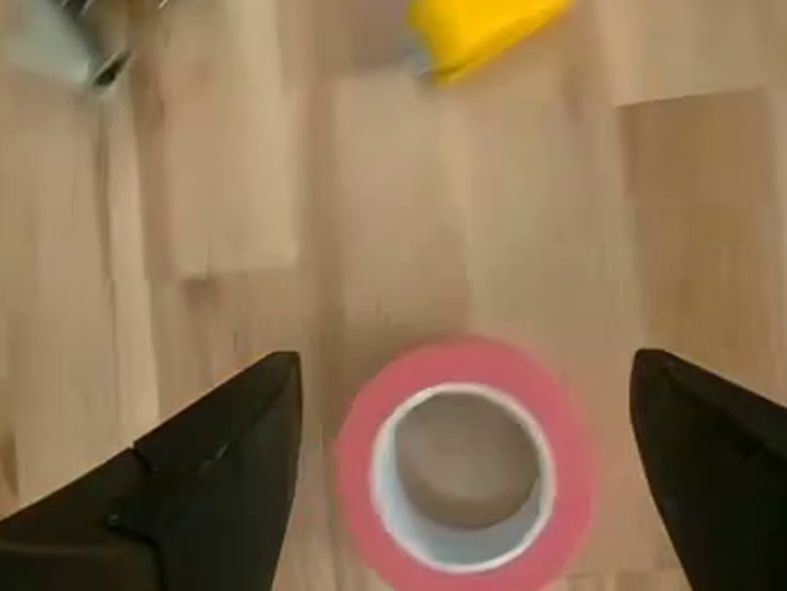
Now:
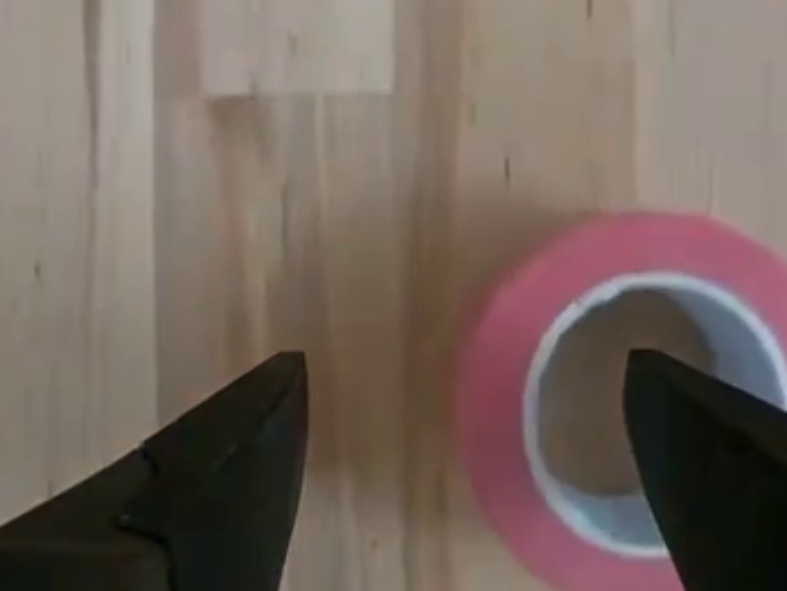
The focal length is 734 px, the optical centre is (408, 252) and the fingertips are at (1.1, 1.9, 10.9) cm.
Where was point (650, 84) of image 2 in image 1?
[472, 242]
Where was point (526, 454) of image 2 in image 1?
[376, 506]
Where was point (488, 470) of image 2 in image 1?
[355, 515]
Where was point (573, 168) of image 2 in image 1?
[424, 305]
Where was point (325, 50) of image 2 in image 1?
[251, 240]
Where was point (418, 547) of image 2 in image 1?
[343, 569]
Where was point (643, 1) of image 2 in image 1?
[461, 184]
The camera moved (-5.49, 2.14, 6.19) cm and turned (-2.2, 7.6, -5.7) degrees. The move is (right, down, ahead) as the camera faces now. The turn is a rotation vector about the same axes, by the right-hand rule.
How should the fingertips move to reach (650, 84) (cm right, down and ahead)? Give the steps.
Same point in image 1: (472, 242)
Lens distortion: small
With the camera's turn undone = (472, 242) rotated by (2.2, -7.6, 5.7) degrees = (377, 215)
Shift in x = 377 − 650 = -273 px
Pixels from centre = 377 − 408 = -31 px
Depth = (focal length × move right − pixels from centre × move ahead) / shift = (734 × (-5.49) − (-31) × 6.19) / (-273) = (-4029.66 − (-191.89)) / (-273) = -3837.77 / (-273) = 14.1 cm
Right of the camera = (x − centre x) × depth / focal length = (650 − 408) × 14.1 / 734 = 4.6 cm
Down from the camera = (y − centre y) × depth / focal length = (84 − 252) × 14.1 / 734 = -3.2 cm
Offset = (right, down, depth) − fingertips = (4.6, -3.2, 14.1) − (1.1, 1.9, 10.9) = (3.5, -5.1, 3.2) cm
Is that point where the fingertips would close? no
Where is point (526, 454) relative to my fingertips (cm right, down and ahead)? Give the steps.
Same point in image 1: (376, 506)
Lens distortion: small
With the camera's turn undone = (376, 506) rotated by (2.2, -7.6, 5.7) degrees = (254, 470)
Shift in x = 254 − 526 = -272 px
Pixels from centre = 254 − 408 = -154 px
Depth = (focal length × move right − pixels from centre × move ahead) / shift = (734 × (-5.49) − (-154) × 6.19) / (-272) = (-4029.66 − (-953.26)) / (-272) = -3076.4 / (-272) = 11.3 cm
Right of the camera = (x − centre x) × depth / focal length = (526 − 408) × 11.3 / 734 = 1.8 cm
Down from the camera = (y − centre y) × depth / focal length = (454 − 252) × 11.3 / 734 = 3.1 cm
Offset = (right, down, depth) − fingertips = (1.8, 3.1, 11.3) − (1.1, 1.9, 10.9) = (0.7, 1.2, 0.4) cm
Is that point where the fingertips would close? maybe
